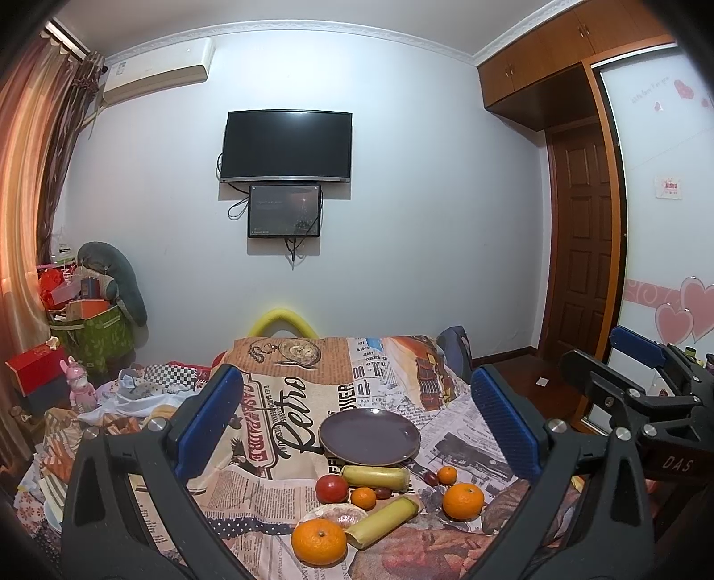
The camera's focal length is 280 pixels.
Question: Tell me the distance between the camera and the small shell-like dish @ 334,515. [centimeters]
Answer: 27.8

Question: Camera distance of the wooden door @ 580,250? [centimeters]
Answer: 158.2

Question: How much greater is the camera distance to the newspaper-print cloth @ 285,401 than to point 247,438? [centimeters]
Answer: 15.8

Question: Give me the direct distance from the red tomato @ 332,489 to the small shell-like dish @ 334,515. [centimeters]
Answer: 4.3

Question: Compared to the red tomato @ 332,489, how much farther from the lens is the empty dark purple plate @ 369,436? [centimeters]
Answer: 17.0

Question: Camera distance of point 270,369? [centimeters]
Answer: 68.9

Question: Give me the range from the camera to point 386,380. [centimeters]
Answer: 69.8

